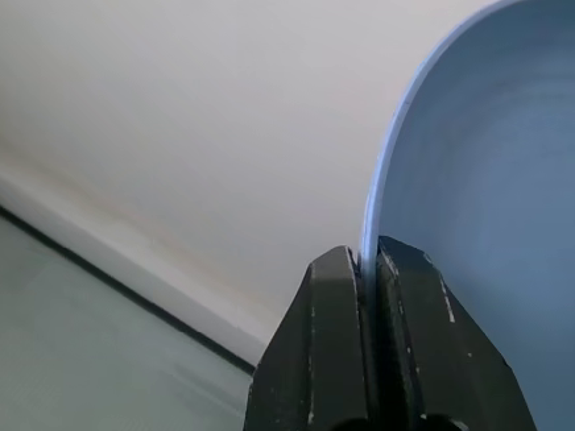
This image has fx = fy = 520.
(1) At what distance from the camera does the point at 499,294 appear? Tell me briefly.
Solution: Roughly 12.7 cm from the viewpoint.
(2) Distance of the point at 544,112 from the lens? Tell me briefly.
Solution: Looks like 13.9 cm.
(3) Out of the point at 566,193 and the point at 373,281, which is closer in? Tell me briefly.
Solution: The point at 373,281, it seems.
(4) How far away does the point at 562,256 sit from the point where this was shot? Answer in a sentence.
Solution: Its depth is about 13.5 cm.
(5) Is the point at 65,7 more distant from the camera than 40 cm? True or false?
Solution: true
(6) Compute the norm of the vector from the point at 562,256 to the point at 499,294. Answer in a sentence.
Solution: That's roughly 2.4 cm.
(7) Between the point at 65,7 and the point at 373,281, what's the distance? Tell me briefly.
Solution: Just about 104.0 cm.
